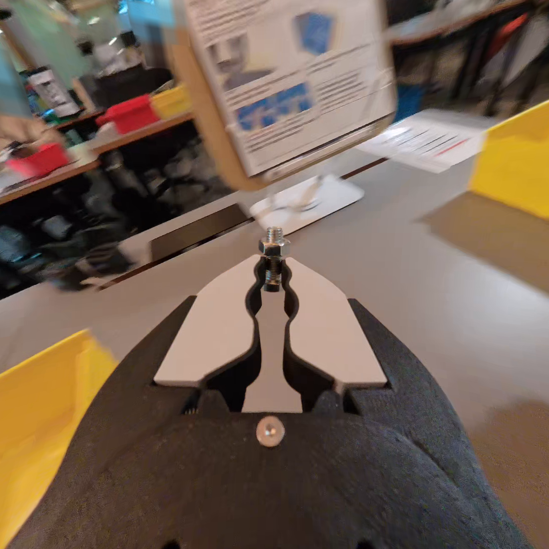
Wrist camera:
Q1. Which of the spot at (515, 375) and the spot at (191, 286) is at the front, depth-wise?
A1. The spot at (515, 375) sits closer.

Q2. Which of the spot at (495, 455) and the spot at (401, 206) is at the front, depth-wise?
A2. The spot at (495, 455) sits closer.

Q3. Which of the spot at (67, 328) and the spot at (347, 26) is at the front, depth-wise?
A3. The spot at (347, 26) sits closer.

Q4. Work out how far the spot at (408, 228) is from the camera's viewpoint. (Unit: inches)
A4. The spot at (408, 228) sits about 16.5 inches away.

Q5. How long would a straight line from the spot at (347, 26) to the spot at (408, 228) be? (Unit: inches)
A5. Somewhere around 13.0 inches.

